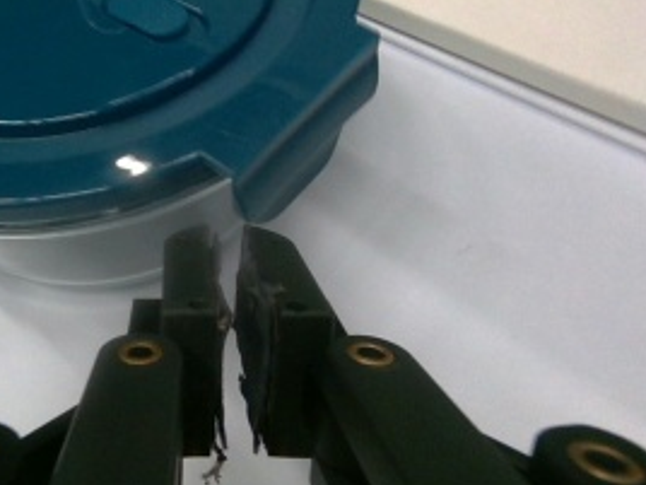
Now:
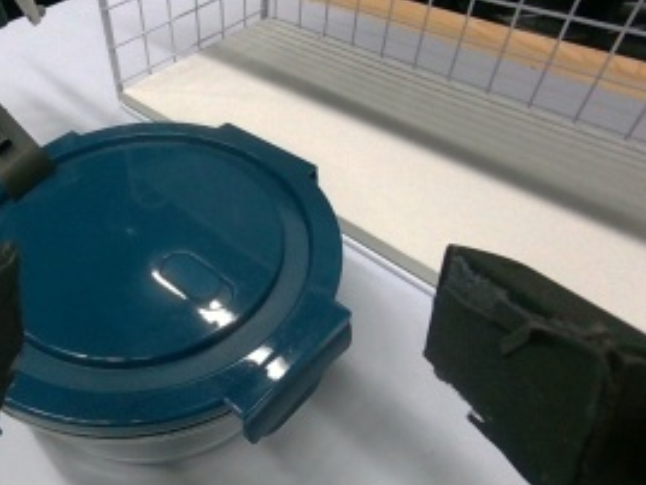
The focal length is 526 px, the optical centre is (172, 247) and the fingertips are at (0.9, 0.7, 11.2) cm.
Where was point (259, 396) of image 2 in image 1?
[254, 148]
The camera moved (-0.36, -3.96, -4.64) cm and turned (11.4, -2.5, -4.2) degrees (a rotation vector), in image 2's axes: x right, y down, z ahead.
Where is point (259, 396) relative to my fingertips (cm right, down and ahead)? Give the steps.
In image 1: (254, 148)
Lens distortion: small
With the camera's turn undone = (254, 148) rotated by (-11.4, 2.5, 4.2) degrees = (279, 260)
Parallax in y = 260 - 396 = -136 px
Pixels from centre = 260 - 247 = 13 px
Depth = (focal length * move down - pixels from centre * move ahead) / parallax = (526 * (-3.96) - 13 * (-4.64)) / (-136) = (-2082.96 - (-60.32)) / (-136) = -2022.64 / (-136) = 14.9 cm
Right of the camera = (x - centre x) * depth / focal length = (259 - 172) * 14.9 / 526 = 2.5 cm
Down from the camera = (y - centre y) * depth / focal length = (396 - 247) * 14.9 / 526 = 4.2 cm
Offset = (right, down, depth) - fingertips = (2.5, 4.2, 14.9) - (0.9, 0.7, 11.2) = (1.6, 3.5, 3.7) cm
Between the fingers? no
